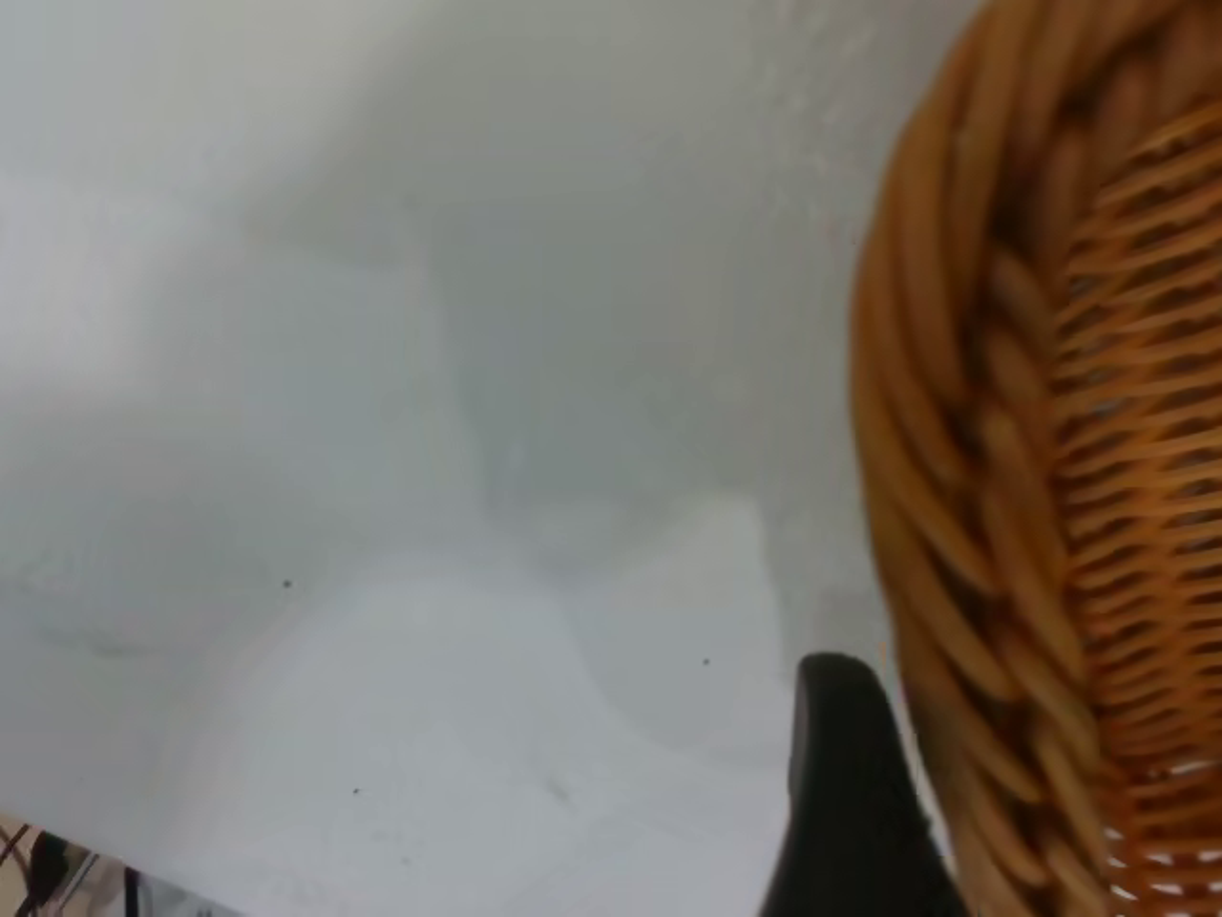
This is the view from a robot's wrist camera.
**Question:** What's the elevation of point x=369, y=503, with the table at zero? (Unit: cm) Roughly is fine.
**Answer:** 0 cm.

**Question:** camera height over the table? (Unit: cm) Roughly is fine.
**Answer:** 19 cm.

